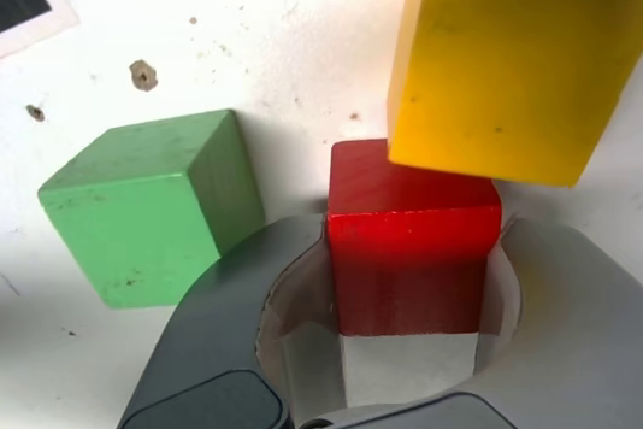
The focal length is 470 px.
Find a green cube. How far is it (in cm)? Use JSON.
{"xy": [151, 205], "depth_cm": 11.0}
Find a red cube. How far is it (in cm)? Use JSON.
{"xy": [413, 244], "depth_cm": 11.0}
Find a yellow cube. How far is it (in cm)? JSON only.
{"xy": [528, 72], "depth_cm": 8.5}
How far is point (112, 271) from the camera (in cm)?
12.3
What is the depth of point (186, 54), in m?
0.127
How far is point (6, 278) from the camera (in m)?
0.187
